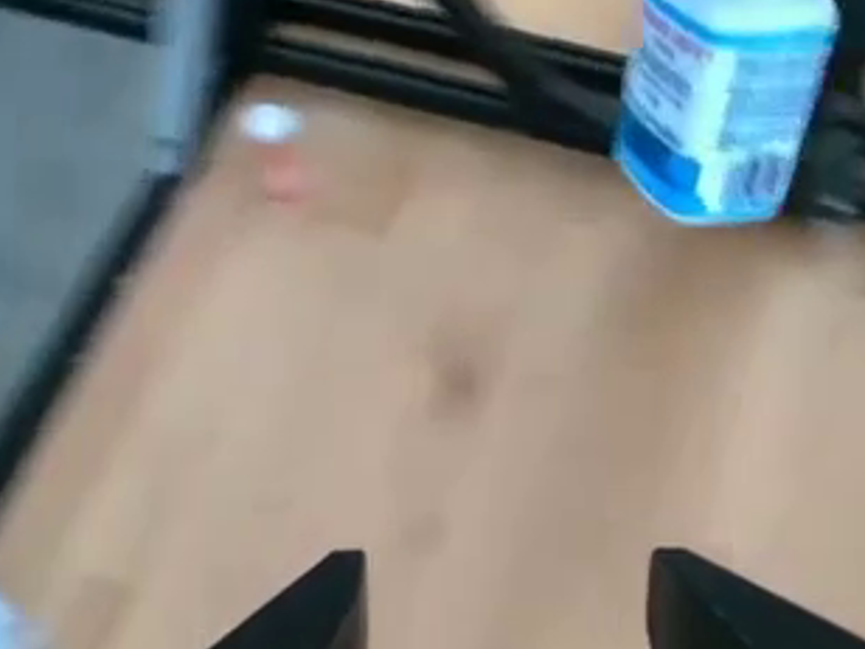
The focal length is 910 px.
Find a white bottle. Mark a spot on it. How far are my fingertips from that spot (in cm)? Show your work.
Where the fingertips would meet: at (506, 588), depth ≈ 10.9 cm
White bottle: at (740, 9), depth ≈ 22.5 cm
Forward = object depth − fingertip depth = 22.5 − 10.9 = 11.6 cm
Right of the fingertips ≈ 7.0 cm
Down from the fingertips ≈ -12.5 cm
Straight-line distance = √(forward² + right² + down²) = √(11.6² + 7.0² + (-12.5)²) = 18.4 cm
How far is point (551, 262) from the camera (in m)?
0.57
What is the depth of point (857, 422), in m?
0.52
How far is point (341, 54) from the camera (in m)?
0.64
